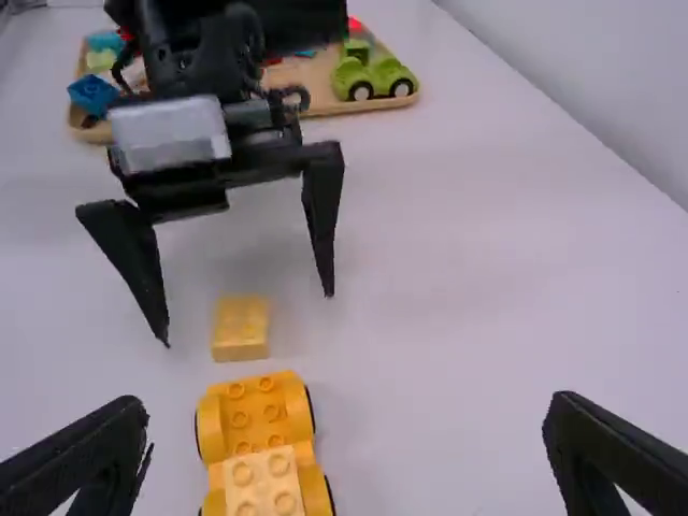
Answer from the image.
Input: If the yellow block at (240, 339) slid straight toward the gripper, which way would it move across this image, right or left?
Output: right
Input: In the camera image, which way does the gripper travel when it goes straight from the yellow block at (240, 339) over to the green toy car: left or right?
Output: right
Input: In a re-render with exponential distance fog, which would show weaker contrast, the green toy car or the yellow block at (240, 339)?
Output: the green toy car
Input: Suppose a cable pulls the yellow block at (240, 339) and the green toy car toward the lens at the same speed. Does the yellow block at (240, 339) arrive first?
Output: yes
